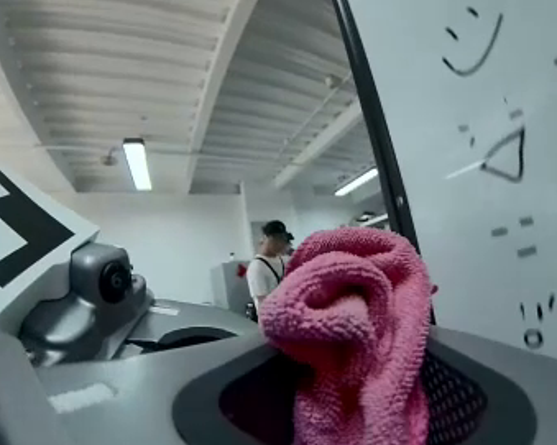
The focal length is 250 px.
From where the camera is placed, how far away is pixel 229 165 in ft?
11.748

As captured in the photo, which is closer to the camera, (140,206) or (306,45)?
(306,45)

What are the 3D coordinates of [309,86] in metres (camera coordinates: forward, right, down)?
(2.133, 0.235, -1.261)

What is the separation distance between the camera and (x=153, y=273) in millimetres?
3432

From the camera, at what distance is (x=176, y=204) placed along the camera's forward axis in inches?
150.40

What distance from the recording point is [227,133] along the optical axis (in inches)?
111.36

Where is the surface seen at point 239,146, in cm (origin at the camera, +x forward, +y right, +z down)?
(315.0, -51.6, -93.3)

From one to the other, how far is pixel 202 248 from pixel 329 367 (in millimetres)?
3844

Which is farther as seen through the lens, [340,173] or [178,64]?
[340,173]

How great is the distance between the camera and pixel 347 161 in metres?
3.648

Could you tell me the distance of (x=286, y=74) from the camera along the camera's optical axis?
6.487 ft

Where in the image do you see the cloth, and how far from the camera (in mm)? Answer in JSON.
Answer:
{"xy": [355, 363], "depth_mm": 74}

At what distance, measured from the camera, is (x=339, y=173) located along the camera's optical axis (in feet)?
13.276

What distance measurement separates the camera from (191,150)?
279.7 cm

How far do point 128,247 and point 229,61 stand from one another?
2.842 metres

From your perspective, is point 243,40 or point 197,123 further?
point 197,123

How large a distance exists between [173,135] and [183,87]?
78.1 centimetres

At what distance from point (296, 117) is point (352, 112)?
0.613 meters
